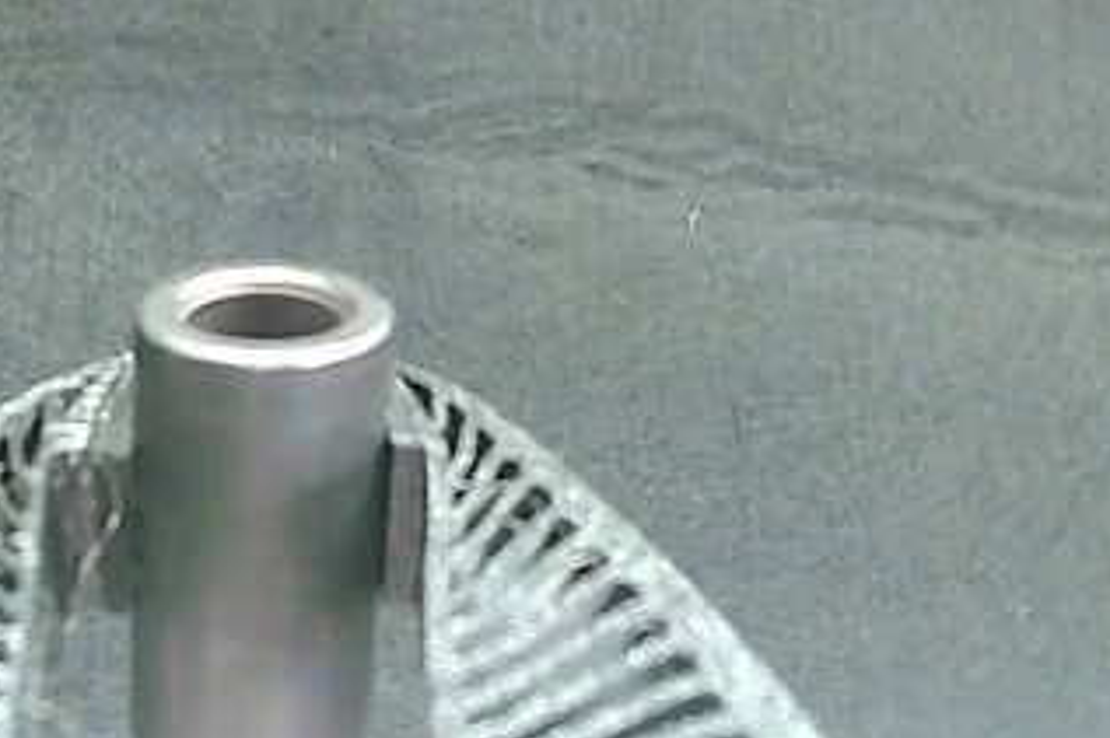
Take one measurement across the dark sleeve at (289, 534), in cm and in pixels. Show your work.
Real size ≈ 2.1 cm
Edges: (121, 523), (387, 541)
Size in pixels = √((387 − 121)² + (541 − 523)²) = 267 px
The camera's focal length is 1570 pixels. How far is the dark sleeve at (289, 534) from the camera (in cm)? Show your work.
Distance from the camera = focal length × real size / size in pixels = 1570 × 2.1 / 267 = 12.3 cm
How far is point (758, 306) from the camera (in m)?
0.30
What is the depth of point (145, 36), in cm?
27.8
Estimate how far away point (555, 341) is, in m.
0.29
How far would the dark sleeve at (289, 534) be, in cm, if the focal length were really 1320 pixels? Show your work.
Distance from the camera = focal length × real size / size in pixels = 1320 × 2.1 / 267 = 10.4 cm
